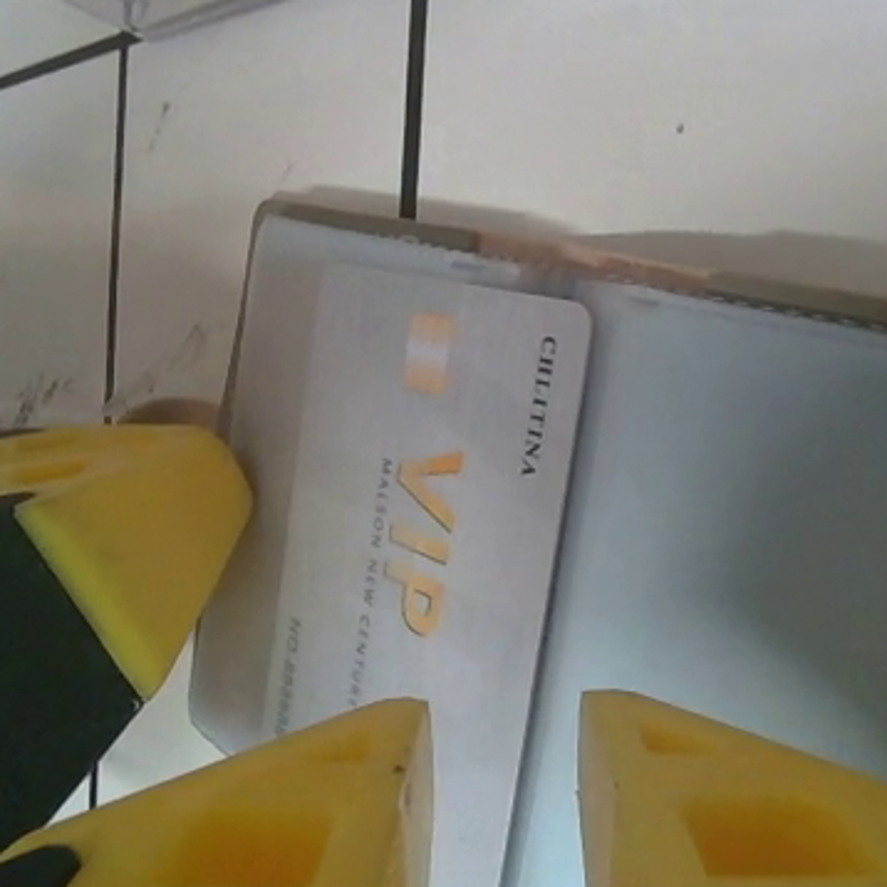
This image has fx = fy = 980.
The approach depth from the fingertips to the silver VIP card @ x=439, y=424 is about 2.1 inches.
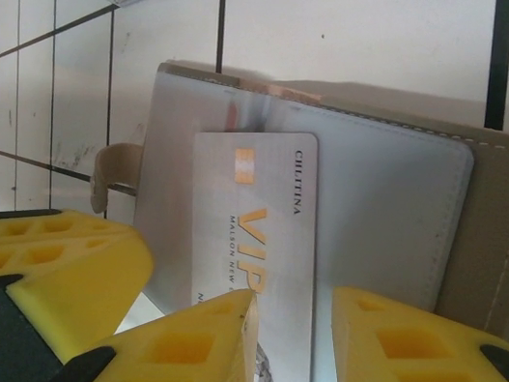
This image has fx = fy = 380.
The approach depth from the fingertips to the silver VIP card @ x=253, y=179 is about 1.5 inches.
